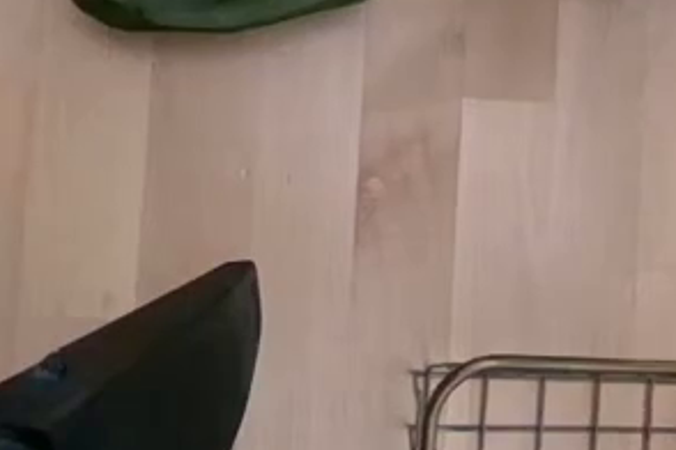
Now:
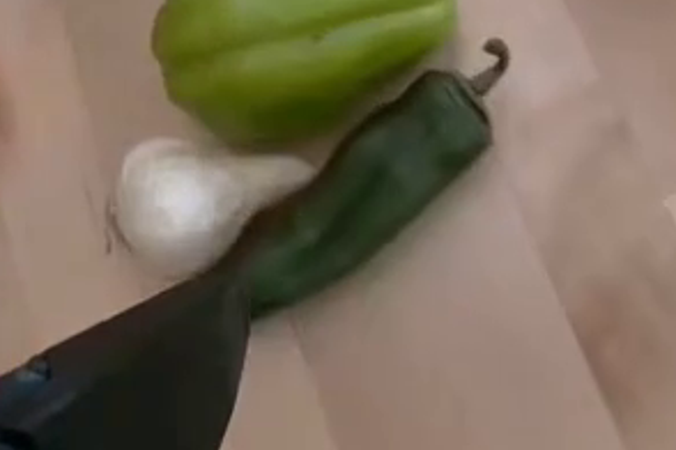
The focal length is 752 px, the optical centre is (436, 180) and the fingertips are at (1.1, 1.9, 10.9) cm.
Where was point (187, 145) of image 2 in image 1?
out of view
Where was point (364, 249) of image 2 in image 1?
[242, 21]
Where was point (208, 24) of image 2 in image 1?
out of view
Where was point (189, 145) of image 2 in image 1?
out of view
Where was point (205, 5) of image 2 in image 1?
out of view
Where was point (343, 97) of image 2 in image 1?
out of view
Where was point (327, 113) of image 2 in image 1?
out of view
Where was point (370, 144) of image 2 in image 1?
out of view
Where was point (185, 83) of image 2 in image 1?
out of view
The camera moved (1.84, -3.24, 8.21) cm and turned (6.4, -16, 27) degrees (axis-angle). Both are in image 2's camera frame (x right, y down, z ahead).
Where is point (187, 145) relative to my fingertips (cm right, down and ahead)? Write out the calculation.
Same point in image 1: out of view, so can't triangulate
Estimated depth ≈ 26.9 cm
Right of the camera = (x − centre x) × depth / focal length = (187 − 436) × 26.9 / 752 = -8.9 cm
Down from the camera = (y − centre y) × depth / focal length = (145 − 180) × 26.9 / 752 = -1.3 cm
From the fingertips = (right, down, depth) − fingertips = (-8.9, -1.3, 26.9) − (1.1, 1.9, 10.9) = (-10.0, -3.2, 16.0) cm
Is that point where the fingertips would close? no
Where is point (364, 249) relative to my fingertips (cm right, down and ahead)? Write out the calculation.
Same point in image 1: (242, 21)
Lens distortion: small
Corrected for the turn = (242, 21) rotated by (-6.4, 16, -27) degrees = (421, 161)
Shift in y = 161 − 249 = -88 px
Pixels from centre = 161 − 180 = -19 px
Depth = (focal length × move down − pixels from centre × move ahead) / shift = (752 × (-3.24) − (-19) × 8.21) / (-88) = (-2436.48 − (-155.99)) / (-88) = -2280.49 / (-88) = 25.9 cm
Right of the camera = (x − centre x) × depth / focal length = (364 − 436) × 25.9 / 752 = -2.5 cm
Down from the camera = (y − centre y) × depth / focal length = (249 − 180) × 25.9 / 752 = 2.4 cm
From the fingertips = (right, down, depth) − fingertips = (-2.5, 2.4, 25.9) − (1.1, 1.9, 10.9) = (-3.6, 0.5, 15.0) cm
Is that point where the fingertips would close? no
